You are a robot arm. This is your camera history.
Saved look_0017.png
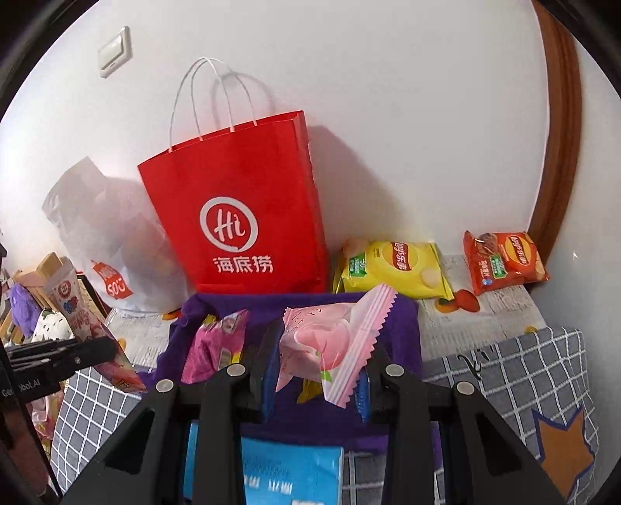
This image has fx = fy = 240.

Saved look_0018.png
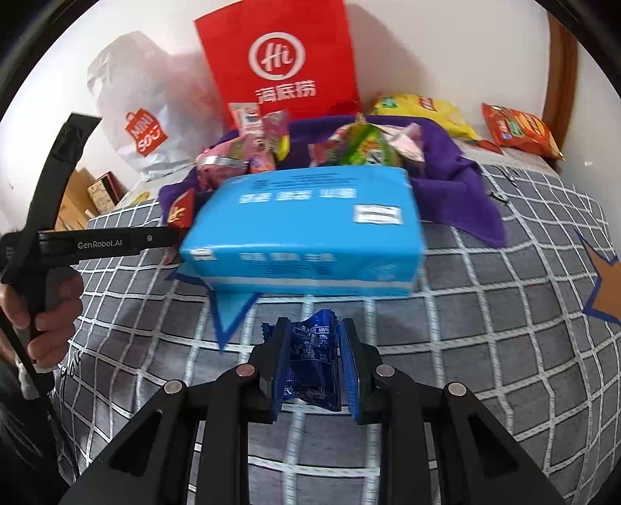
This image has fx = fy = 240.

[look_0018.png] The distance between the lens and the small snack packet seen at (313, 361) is 10.4 cm.
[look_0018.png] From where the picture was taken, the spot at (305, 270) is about 14.5 cm away.
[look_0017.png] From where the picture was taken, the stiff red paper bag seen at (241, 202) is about 27.0 cm away.
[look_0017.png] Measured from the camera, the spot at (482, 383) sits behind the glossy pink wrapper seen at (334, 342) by 12.6 cm.
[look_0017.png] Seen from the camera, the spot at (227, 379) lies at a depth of 7.1 cm.
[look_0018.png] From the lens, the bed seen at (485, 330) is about 13.1 cm away.
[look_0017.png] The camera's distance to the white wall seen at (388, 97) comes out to 27.1 cm.
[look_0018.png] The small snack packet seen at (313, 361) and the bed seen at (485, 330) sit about 12.2 cm from each other.
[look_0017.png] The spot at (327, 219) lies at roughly 40.5 cm from the camera.
